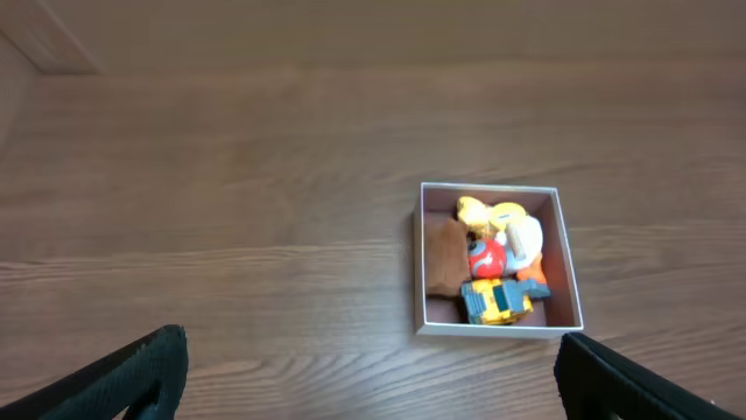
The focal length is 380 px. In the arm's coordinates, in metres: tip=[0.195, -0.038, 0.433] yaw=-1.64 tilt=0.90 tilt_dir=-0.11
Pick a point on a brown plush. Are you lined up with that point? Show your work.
Brown plush: at (447, 260)
Spot straight below the gripper: (356, 382)
Offset right in the image ≈ 0.111 m
Offset up in the image ≈ 0.141 m
Image right, in the arm's axes = (cos(yaw), sin(yaw)) = (cos(-1.64), sin(-1.64)) = (-0.069, -0.998)
Image up, in the arm's axes = (-sin(yaw), cos(yaw)) = (0.998, -0.069)
Move = offset right · image right + offset up · image up = 0.111 · (-0.069, -0.998) + 0.141 · (0.998, -0.069) = (0.133, -0.121) m
Target = tip + move = (0.195, -0.038) + (0.133, -0.121) = (0.328, -0.159) m
Distance to move = √(0.133² + (-0.121)²) = 0.180 m
Lined up (within 0.02 m)? 0.180 ≥ 0.02, so no
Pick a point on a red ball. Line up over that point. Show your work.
Red ball: at (487, 258)
Spot straight below the gripper: (356, 382)
Offset right in the image ≈ 0.167 m
Offset up in the image ≈ 0.149 m
Image right, in the arm's axes = (cos(yaw), sin(yaw)) = (cos(-1.64), sin(-1.64)) = (-0.069, -0.998)
Image up, in the arm's axes = (-sin(yaw), cos(yaw)) = (0.998, -0.069)
Move = offset right · image right + offset up · image up = 0.167 · (-0.069, -0.998) + 0.149 · (0.998, -0.069) = (0.137, -0.177) m
Target = tip + move = (0.195, -0.038) + (0.137, -0.177) = (0.332, -0.215) m
Distance to move = √(0.137² + (-0.177)²) = 0.224 m
Lined up already (within 0.02 m)? 0.224 ≥ 0.02, so no
